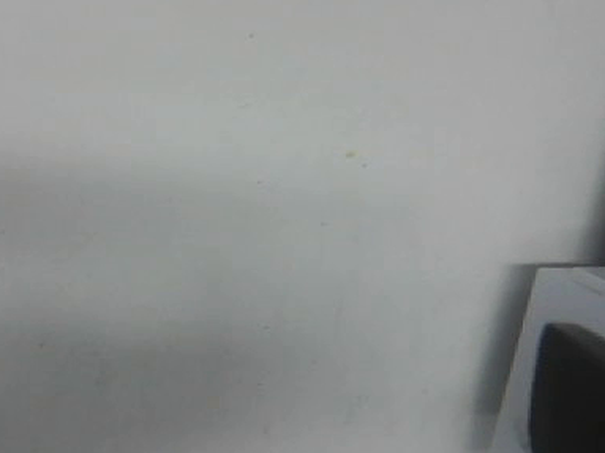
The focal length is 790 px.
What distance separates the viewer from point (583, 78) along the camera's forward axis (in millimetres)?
273

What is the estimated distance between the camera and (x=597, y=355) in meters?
0.109

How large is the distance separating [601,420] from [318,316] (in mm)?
153

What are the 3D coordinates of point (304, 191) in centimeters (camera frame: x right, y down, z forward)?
(0.0, -1.0, 23.8)

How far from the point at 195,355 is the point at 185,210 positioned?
4.7 cm

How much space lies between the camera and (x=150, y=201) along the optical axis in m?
0.216

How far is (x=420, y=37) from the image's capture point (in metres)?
0.241

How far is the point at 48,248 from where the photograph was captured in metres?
0.206

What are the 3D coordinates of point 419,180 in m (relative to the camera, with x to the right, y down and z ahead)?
(0.037, -0.015, 0.256)

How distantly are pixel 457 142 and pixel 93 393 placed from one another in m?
0.137

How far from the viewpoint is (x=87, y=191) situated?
0.678 feet

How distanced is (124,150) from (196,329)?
0.060 m

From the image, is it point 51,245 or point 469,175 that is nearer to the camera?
point 51,245

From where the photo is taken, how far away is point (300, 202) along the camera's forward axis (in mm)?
239

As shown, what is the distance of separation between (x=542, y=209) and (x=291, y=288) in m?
0.098

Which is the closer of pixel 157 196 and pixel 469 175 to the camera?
pixel 157 196

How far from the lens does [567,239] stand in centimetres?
29.4

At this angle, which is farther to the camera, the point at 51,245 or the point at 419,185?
the point at 419,185

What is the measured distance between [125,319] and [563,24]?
0.168 metres

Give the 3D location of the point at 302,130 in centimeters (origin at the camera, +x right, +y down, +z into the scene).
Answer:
(0.0, -2.8, 23.1)

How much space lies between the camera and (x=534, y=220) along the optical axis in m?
0.285
